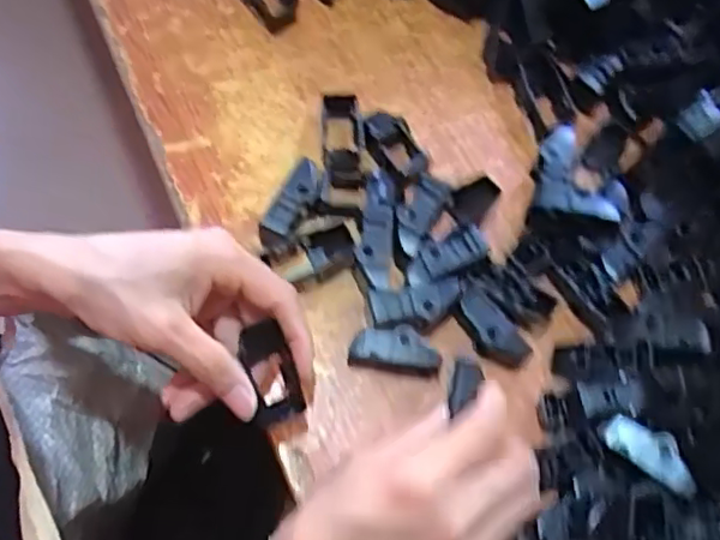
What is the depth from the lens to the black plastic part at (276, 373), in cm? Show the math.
Opposite edges: (254, 323), (285, 422)
Actual size parallel to the image plane ≈ 4.9 cm
Apparent size = √((285 − 254)² + (422 − 323)²) = 104 px
Focal length ≈ 700 px
Distance from the camera = focal length × actual size ÷ apparent size = 700 × 4.9 ÷ 104 = 33.0 cm
